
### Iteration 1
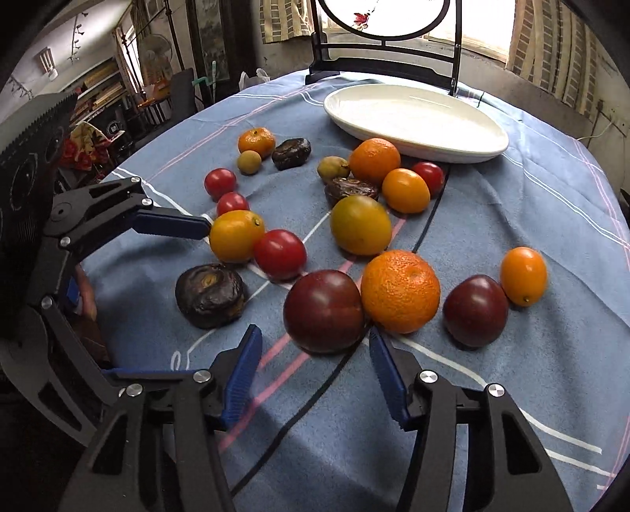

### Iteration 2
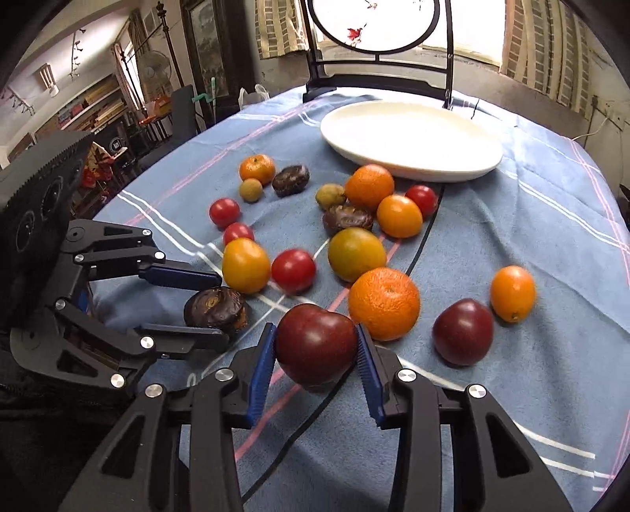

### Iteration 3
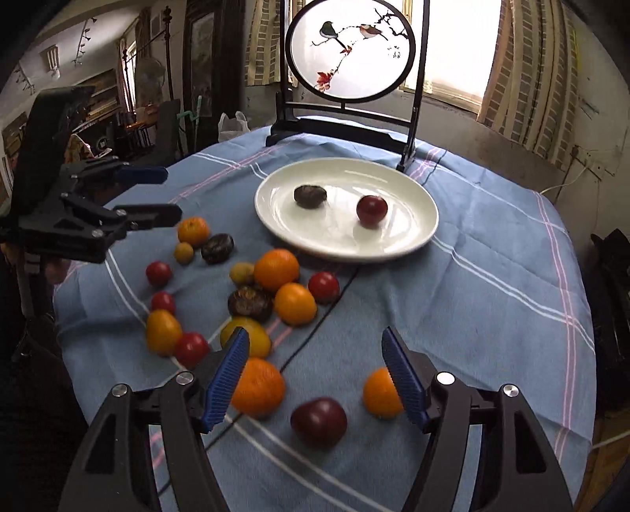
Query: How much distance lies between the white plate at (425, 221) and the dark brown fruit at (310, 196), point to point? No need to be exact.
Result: 0.16 metres
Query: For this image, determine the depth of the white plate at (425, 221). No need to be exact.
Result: 0.30 metres
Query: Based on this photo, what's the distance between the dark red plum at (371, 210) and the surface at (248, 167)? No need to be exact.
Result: 0.26 metres
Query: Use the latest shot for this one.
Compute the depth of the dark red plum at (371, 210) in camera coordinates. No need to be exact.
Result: 0.29 metres
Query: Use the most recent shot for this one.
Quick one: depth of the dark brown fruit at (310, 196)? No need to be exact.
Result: 0.32 metres
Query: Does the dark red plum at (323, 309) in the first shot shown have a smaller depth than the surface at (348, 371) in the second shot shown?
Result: yes
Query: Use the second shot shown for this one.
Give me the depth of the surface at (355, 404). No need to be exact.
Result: 0.12 metres
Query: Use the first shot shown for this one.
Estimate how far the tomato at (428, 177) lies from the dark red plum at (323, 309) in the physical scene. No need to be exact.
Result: 0.15 metres
